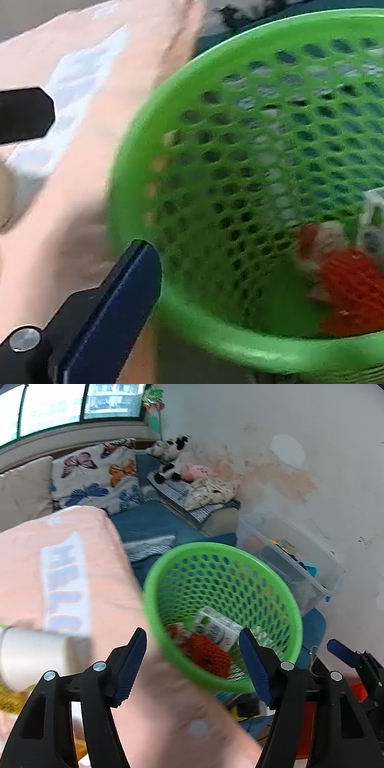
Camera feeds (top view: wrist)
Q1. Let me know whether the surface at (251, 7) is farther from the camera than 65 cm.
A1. Yes.

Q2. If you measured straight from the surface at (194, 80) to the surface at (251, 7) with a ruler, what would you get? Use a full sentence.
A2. The surface at (251, 7) lies at a distance from the surface at (194, 80) of about 90 cm.

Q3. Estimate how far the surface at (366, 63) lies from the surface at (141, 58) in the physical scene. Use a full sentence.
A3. The 3D distance between the surface at (141, 58) and the surface at (366, 63) comes to 21 cm.

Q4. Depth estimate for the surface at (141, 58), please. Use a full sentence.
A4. Relative to the camera, the surface at (141, 58) sits at a depth of 42 cm.

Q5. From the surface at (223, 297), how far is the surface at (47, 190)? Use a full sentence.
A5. The vector from the surface at (223, 297) to the surface at (47, 190) has a length of 16 cm.

